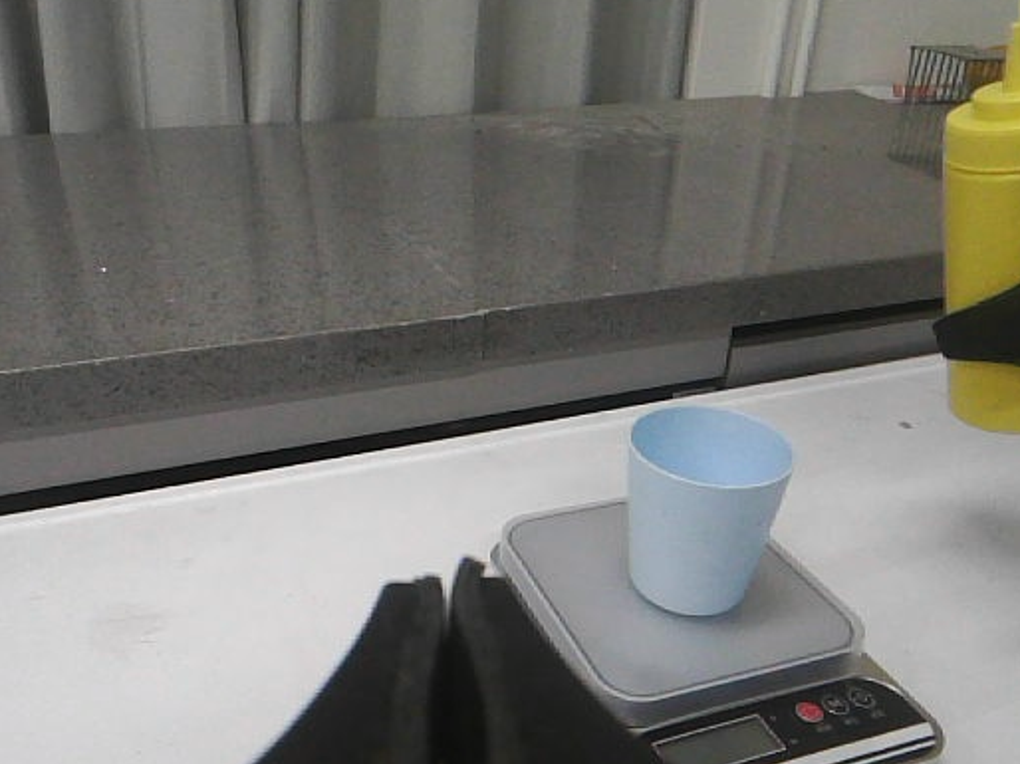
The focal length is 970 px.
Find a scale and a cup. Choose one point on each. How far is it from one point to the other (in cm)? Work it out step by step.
Scale: at (763, 699), depth: about 44.8 cm
Cup: at (709, 467), depth: about 48.9 cm
Gap across the image: about 10.5 cm
Depth gap = 48.9 - 44.8 = 4.1 cm
Total distance = sqrt(gap across the image^2 + depth gap^2) = sqrt(10.5^2 + 4.1^2) = 11.3 cm
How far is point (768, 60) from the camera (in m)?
1.323
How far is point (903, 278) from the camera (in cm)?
77.8
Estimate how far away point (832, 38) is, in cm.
135.1
